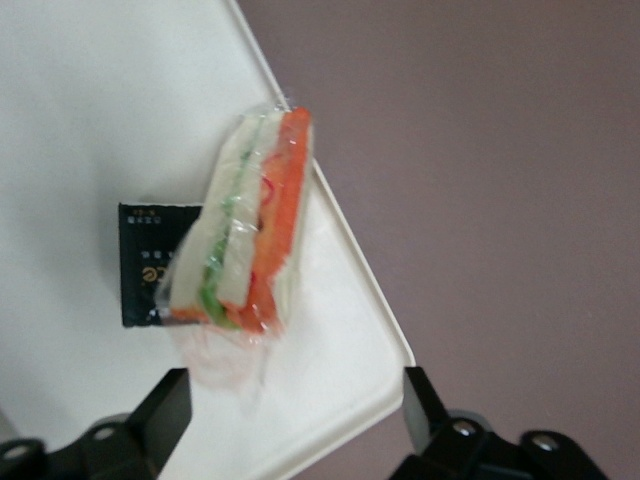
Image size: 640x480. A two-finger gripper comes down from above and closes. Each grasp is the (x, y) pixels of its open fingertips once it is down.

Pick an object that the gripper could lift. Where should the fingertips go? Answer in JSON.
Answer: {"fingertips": [[177, 209], [308, 234]]}

